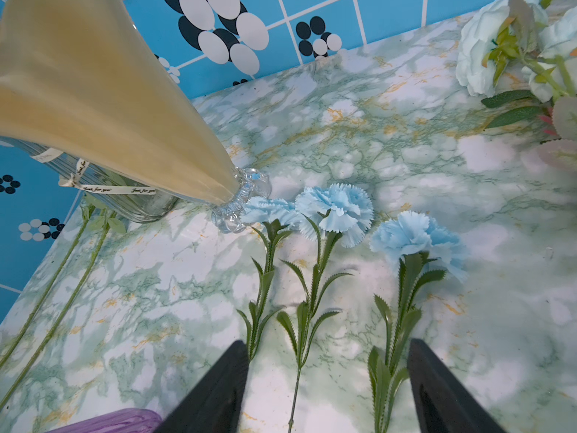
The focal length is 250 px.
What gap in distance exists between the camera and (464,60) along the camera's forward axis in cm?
22.0

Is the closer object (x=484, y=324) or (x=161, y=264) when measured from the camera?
(x=484, y=324)

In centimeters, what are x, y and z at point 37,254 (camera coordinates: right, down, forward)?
(-54.4, 7.8, 62.8)

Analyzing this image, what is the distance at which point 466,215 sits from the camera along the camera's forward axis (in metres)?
0.20

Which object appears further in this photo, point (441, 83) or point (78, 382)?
point (78, 382)

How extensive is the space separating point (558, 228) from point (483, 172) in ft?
0.23

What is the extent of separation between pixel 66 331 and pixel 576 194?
0.61m

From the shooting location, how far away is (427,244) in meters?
0.16

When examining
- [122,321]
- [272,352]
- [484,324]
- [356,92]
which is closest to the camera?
[484,324]

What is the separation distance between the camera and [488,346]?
0.513ft

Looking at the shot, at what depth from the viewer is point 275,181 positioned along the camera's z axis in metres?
0.34

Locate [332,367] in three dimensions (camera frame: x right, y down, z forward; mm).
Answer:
(38, 116, 203)

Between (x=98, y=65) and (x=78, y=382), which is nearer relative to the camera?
(x=98, y=65)

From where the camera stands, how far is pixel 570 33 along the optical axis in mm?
161

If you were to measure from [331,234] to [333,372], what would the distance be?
10.6 centimetres

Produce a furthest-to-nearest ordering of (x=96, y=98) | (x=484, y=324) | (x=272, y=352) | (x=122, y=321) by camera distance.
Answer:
1. (x=122, y=321)
2. (x=272, y=352)
3. (x=96, y=98)
4. (x=484, y=324)

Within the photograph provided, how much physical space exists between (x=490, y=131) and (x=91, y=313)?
550 mm

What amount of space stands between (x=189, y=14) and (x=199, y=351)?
47.9cm

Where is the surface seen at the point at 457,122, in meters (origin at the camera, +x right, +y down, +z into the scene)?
(0.179, -0.092, 0.239)

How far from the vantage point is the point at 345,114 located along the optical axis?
1.071 feet

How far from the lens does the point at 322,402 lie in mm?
197

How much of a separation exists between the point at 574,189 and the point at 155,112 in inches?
13.26

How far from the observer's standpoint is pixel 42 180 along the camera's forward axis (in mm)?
643
